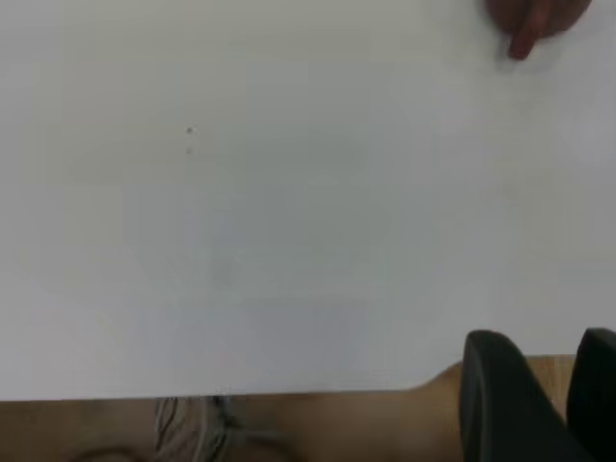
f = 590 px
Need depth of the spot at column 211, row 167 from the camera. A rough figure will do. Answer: 52 centimetres
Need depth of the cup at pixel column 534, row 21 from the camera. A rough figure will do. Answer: 49 centimetres
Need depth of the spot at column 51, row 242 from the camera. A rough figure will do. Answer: 51 centimetres
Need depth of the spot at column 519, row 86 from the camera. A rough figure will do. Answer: 54 centimetres
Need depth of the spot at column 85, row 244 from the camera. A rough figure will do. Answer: 50 centimetres
